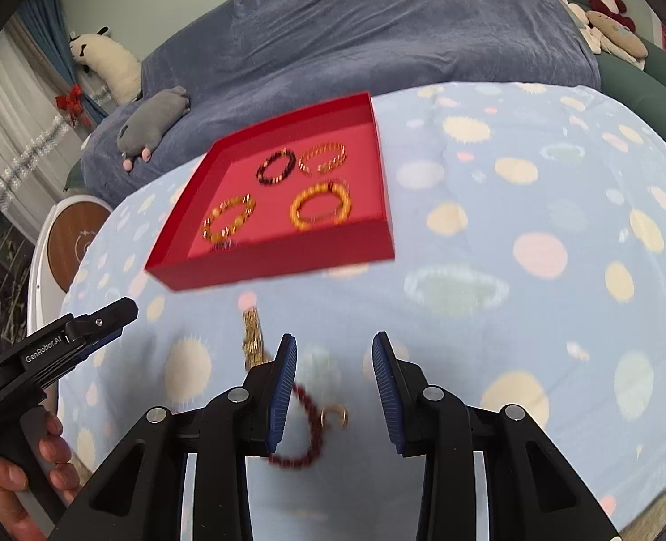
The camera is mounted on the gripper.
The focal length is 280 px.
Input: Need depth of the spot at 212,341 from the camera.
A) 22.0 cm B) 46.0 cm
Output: A
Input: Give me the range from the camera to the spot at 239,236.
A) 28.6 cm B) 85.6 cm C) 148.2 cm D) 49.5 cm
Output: A
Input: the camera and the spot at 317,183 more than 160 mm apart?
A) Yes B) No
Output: A
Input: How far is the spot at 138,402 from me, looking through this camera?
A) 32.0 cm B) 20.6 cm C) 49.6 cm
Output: B
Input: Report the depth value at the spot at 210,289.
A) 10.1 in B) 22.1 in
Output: A
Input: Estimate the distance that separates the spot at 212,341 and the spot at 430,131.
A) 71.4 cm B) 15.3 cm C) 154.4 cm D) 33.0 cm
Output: D
